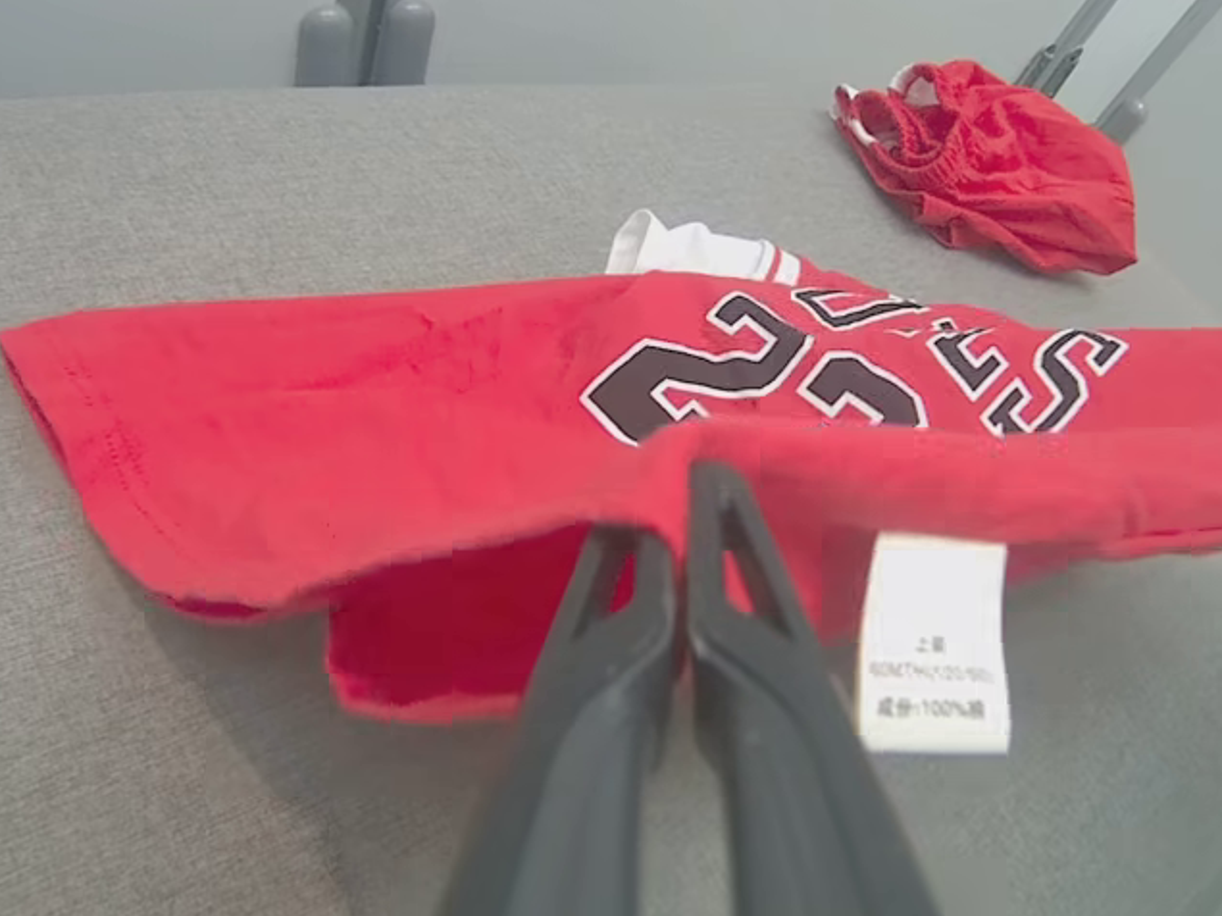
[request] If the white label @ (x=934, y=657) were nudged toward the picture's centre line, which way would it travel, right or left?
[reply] left
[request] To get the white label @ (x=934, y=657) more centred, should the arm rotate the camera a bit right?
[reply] yes
